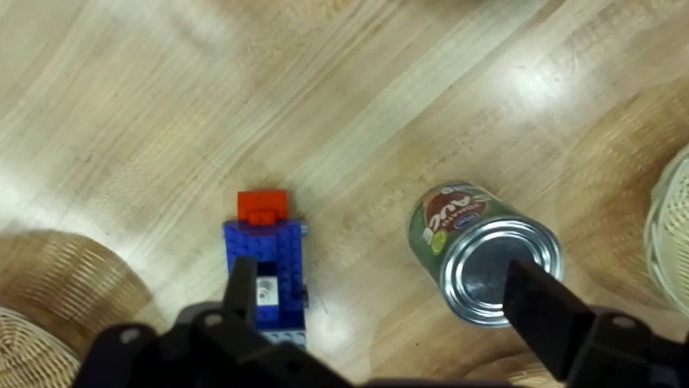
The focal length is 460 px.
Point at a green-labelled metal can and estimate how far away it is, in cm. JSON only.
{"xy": [470, 234], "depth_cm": 23.9}
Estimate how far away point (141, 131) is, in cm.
29.0
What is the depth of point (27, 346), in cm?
33.5
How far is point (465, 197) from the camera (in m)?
0.273
